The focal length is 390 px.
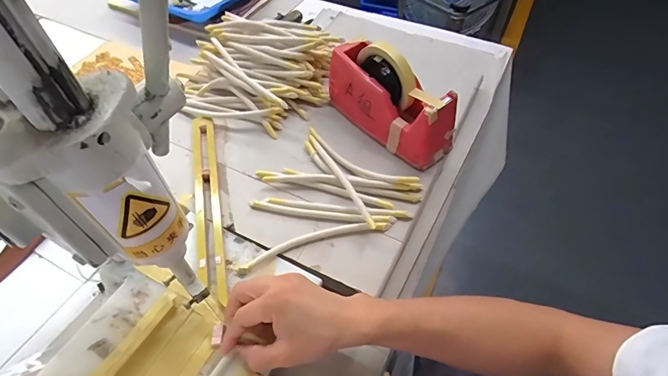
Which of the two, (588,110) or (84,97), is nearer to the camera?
(84,97)

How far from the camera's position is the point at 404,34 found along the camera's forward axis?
804 millimetres

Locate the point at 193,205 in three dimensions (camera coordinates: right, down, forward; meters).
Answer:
(-0.185, 0.023, 0.508)

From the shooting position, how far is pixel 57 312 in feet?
1.60

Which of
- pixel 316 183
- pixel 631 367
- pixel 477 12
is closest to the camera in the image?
pixel 631 367

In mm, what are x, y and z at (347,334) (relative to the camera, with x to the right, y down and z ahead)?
(12, 140, 370)

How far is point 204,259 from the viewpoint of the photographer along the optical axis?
449mm

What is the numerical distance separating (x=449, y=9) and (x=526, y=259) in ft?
3.14

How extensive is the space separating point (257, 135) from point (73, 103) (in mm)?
374

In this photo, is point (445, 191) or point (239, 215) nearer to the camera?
point (239, 215)

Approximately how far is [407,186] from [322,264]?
150mm

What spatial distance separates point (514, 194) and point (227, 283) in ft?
2.67

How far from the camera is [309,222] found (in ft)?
1.61

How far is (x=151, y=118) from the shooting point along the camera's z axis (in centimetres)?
30.9

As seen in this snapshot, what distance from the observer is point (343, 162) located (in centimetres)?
53.7

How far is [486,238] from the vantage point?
44.73 inches

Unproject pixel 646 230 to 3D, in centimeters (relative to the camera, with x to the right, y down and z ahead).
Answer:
(72.3, 9.9, 89.5)

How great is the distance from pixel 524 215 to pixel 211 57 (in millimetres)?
864

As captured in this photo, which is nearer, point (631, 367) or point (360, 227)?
point (631, 367)

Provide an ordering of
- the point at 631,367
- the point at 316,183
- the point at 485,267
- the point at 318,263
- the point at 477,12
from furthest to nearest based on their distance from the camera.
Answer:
1. the point at 477,12
2. the point at 485,267
3. the point at 316,183
4. the point at 318,263
5. the point at 631,367

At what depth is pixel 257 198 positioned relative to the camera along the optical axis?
0.51 m

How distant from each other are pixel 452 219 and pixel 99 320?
0.93m

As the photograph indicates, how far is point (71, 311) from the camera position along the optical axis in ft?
1.61
